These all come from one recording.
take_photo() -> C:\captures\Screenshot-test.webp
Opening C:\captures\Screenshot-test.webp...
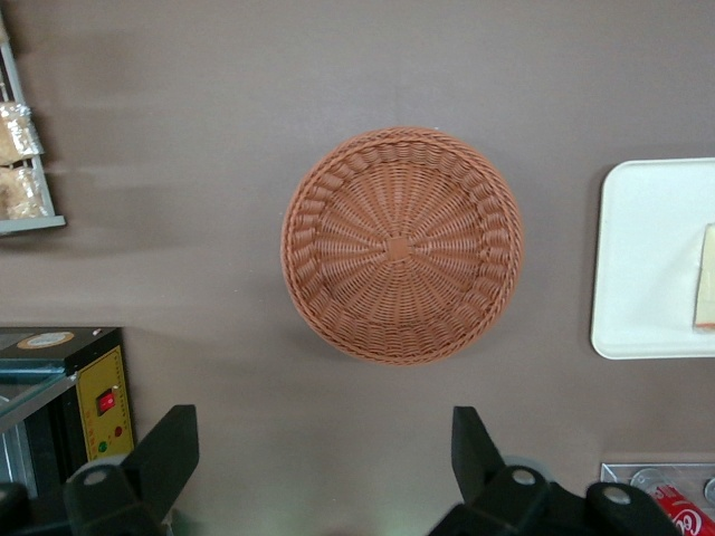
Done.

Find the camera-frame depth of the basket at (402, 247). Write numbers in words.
five hundred sixty-six millimetres
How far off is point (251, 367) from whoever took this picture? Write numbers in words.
six hundred twenty-one millimetres
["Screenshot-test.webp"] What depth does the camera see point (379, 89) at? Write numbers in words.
five hundred thirty-eight millimetres
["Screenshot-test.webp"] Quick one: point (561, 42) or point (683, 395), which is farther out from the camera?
point (683, 395)
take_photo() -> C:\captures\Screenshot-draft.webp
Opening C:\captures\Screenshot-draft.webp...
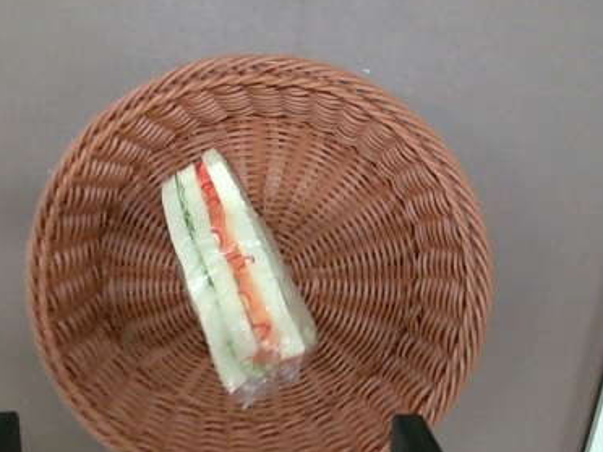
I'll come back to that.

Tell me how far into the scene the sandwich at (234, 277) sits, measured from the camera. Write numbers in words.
three hundred forty-nine millimetres
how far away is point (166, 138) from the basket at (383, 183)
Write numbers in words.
one hundred forty-nine millimetres
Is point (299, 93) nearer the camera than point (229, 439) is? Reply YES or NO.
YES
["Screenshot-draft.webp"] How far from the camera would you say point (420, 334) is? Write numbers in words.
four hundred thirty-six millimetres
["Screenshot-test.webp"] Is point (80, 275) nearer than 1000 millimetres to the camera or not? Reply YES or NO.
YES
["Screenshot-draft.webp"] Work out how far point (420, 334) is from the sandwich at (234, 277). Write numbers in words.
one hundred fifty-three millimetres
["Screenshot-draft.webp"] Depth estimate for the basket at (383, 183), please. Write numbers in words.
four hundred thirty-one millimetres
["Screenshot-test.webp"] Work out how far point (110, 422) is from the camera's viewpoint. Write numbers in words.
five hundred seventy-seven millimetres
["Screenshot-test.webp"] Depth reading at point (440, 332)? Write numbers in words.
five hundred sixty-eight millimetres
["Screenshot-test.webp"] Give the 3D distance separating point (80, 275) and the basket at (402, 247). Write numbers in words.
four hundred forty-nine millimetres
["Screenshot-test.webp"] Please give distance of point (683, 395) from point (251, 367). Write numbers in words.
six hundred fifteen millimetres
